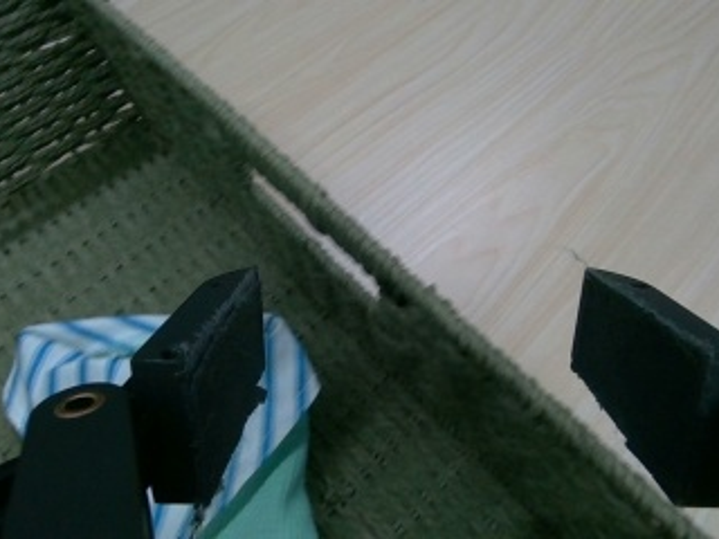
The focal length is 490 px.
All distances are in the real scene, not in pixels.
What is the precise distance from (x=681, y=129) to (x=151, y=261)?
353 mm

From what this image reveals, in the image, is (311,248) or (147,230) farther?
(147,230)

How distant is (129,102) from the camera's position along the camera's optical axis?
31.2 cm

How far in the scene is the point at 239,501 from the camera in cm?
18.6

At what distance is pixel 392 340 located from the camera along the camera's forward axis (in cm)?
19.6

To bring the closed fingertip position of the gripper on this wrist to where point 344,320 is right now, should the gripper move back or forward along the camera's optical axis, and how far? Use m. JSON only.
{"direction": "forward", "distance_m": 0.127}

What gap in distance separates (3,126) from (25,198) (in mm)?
45

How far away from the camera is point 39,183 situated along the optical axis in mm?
305

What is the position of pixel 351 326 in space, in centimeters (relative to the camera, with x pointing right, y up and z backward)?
(-0.4, -2.8, -24.0)

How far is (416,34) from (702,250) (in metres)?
0.25

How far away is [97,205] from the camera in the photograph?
296 mm

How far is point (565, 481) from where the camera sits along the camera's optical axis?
0.15 metres

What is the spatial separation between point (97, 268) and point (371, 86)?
213mm

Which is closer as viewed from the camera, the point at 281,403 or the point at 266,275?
the point at 281,403

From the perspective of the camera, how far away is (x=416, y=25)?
376mm

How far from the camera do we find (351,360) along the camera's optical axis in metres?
0.25

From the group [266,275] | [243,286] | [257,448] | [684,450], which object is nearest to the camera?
[684,450]

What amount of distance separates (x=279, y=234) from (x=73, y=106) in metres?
0.16

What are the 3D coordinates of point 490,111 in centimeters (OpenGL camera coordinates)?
(9.1, 10.9, -33.3)

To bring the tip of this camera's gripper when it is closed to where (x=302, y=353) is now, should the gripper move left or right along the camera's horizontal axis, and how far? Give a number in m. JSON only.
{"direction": "left", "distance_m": 0.037}

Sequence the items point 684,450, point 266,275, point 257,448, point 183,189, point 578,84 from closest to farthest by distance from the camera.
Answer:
point 684,450, point 257,448, point 266,275, point 183,189, point 578,84

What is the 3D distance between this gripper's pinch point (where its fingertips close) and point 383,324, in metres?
0.07

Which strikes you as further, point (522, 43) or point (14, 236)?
point (522, 43)

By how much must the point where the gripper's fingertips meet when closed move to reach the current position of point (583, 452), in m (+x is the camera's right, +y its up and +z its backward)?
(0.043, -0.039, -0.009)

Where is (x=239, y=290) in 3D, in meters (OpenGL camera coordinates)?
(-0.022, -0.004, -0.091)

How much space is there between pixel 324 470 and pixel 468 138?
0.733 feet

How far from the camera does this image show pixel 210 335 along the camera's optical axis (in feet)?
0.26
